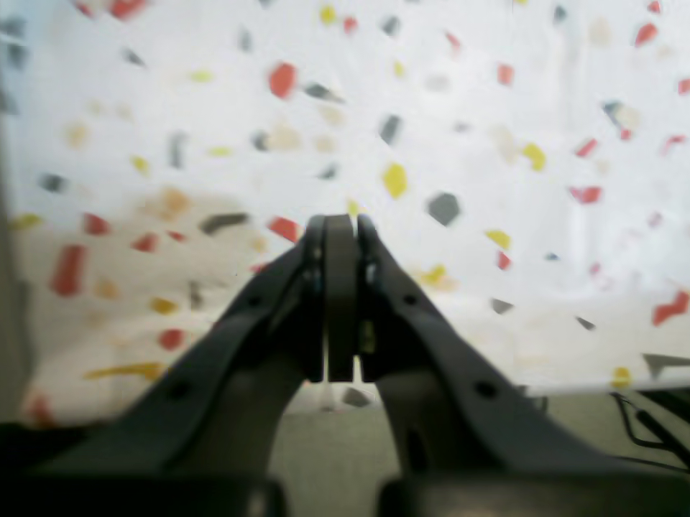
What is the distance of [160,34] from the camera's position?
0.15m

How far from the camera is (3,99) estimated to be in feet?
0.46

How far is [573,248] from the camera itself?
0.16m

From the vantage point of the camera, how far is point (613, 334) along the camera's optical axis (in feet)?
0.54

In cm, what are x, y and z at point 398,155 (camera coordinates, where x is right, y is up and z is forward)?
(2.2, 4.2, 15.9)

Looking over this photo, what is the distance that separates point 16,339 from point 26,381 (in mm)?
19

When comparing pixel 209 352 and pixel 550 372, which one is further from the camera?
pixel 550 372

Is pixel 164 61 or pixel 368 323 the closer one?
pixel 368 323

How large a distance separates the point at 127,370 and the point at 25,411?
3.8cm

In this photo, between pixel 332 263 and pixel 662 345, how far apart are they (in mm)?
157

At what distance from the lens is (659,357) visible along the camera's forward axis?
16.6 cm

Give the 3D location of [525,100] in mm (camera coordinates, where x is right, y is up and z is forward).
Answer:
(72, 63, 158)

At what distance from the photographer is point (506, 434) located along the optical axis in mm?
56

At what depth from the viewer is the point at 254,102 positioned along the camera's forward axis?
0.510 ft

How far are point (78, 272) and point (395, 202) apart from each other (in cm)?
13.0

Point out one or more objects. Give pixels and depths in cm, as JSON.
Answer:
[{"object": "flecked cloth", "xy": [517, 108], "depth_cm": 15.8}]

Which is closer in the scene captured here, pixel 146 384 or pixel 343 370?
pixel 343 370

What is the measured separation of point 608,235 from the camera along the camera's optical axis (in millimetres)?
164
